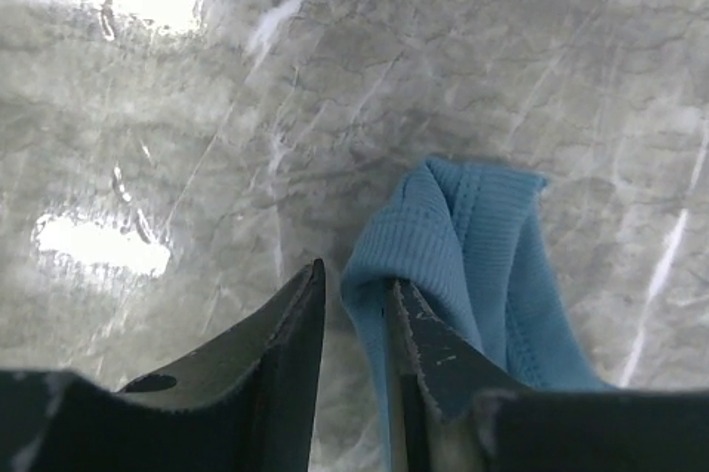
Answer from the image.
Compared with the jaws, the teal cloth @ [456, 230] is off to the right.
